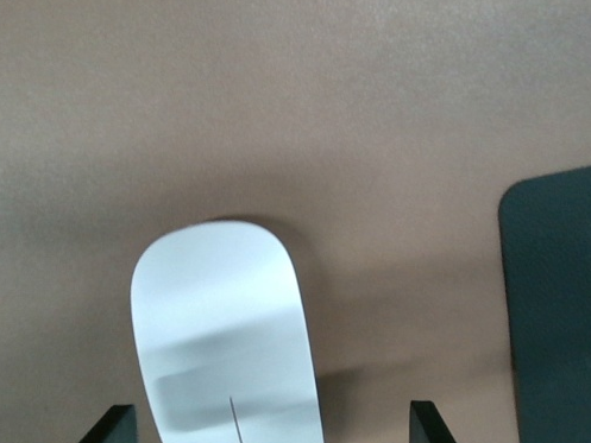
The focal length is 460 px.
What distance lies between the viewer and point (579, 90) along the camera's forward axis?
0.523ft

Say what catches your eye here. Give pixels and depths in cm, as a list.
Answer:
- white mouse (230, 358): 15.4 cm
- worktop (314, 78): 15.5 cm

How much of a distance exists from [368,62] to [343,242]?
0.063 m

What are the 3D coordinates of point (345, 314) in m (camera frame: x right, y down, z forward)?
(0.019, 0.035, 0.174)

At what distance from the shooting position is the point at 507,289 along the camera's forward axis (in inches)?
6.81

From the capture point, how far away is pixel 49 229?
6.40 inches

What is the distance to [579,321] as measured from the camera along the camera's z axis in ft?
0.579

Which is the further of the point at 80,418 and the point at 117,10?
the point at 80,418

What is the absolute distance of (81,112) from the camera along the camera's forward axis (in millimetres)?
155

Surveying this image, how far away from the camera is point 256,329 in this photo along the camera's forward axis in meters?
0.152

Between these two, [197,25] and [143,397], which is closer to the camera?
[197,25]

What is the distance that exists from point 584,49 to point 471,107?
0.043m

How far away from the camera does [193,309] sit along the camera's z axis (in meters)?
0.150

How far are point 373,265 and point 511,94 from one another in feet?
0.251

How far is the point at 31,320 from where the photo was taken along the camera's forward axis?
16.9cm

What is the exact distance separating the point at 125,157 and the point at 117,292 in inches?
1.95

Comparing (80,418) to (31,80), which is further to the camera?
(80,418)

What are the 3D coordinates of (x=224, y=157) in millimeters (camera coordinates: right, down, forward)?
(-24, -22, 160)
